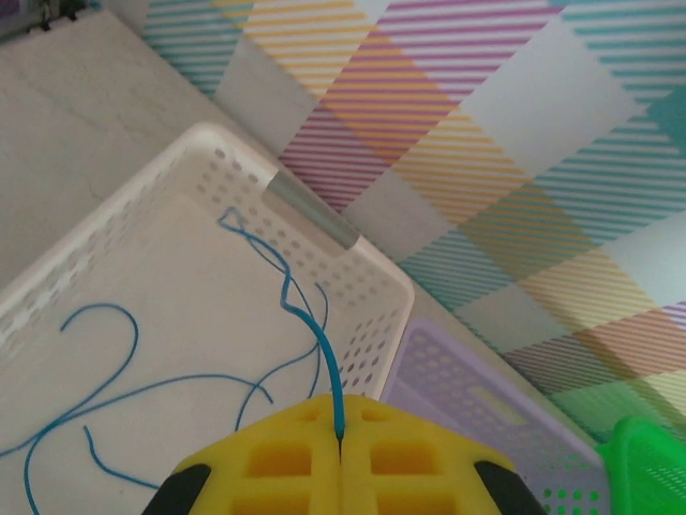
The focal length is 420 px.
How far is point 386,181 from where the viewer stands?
0.41 m

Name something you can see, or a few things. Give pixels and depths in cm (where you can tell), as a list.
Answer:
- white basket [364, 291]: 35.8 cm
- blue cable [333, 376]

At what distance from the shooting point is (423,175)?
1.262 feet

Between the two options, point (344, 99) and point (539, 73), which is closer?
point (539, 73)

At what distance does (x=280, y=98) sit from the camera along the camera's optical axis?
1.286 feet

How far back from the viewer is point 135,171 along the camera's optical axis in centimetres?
34.5

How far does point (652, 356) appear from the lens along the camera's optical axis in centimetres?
41.9

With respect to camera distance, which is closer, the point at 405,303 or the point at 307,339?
the point at 405,303

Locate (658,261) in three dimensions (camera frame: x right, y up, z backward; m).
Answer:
(0.268, -0.002, -0.347)

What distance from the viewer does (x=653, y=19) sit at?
246 mm

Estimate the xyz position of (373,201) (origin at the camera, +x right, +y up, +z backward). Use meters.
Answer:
(0.037, 0.059, -0.430)

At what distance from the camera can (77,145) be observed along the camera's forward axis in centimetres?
32.9

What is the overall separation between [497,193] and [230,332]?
254mm

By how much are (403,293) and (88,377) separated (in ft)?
0.75

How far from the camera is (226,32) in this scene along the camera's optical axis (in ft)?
1.21

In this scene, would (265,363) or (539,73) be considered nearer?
(539,73)

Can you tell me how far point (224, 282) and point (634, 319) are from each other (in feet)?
1.25

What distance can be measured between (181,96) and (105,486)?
328 millimetres
